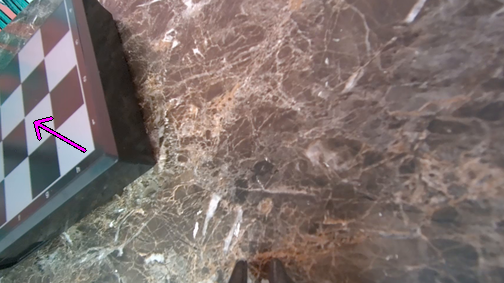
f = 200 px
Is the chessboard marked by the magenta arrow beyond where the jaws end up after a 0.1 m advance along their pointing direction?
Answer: Nope
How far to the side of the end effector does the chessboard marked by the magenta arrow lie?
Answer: 0.162 m to the left
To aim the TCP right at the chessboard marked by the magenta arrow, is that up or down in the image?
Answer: Up
